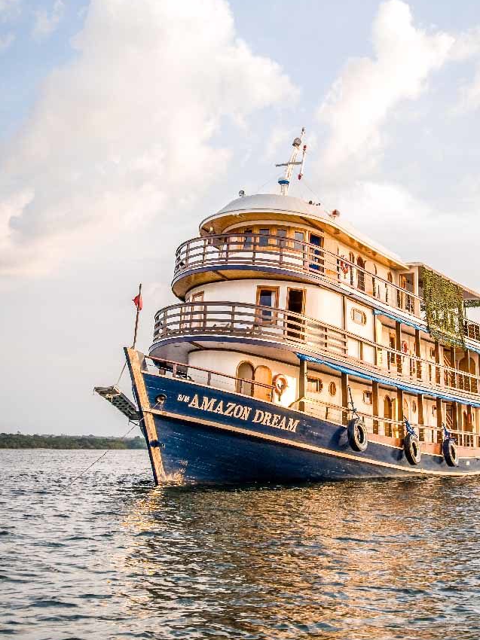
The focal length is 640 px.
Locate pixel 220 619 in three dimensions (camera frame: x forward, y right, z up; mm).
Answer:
(6918, -201, -3162)

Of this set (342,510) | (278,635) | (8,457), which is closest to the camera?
(278,635)

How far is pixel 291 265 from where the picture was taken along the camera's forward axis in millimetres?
20294

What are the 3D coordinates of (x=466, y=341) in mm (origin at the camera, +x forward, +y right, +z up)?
(32255, 11574, -1106)

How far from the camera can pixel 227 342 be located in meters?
18.9

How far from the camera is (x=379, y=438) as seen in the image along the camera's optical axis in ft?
74.0

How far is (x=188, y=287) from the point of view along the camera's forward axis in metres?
22.9

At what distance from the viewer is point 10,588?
8384mm

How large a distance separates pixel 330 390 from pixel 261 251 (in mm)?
5875

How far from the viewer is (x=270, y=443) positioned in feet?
59.6

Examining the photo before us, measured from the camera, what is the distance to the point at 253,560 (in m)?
9.52

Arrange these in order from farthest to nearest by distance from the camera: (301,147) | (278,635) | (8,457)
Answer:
(8,457) → (301,147) → (278,635)

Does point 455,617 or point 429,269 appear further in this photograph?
point 429,269

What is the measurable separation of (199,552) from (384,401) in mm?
18048

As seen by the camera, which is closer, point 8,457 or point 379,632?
point 379,632

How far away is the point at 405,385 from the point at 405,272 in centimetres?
592

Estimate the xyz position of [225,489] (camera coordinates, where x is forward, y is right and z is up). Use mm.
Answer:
(17566, -376, -4581)

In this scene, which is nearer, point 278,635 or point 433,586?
point 278,635

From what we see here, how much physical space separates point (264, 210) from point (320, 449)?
8077 millimetres

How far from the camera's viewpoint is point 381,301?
2523 centimetres

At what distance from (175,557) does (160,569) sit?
0.72 metres

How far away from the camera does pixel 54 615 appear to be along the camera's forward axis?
711 centimetres

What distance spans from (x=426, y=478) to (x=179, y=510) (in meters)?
14.9
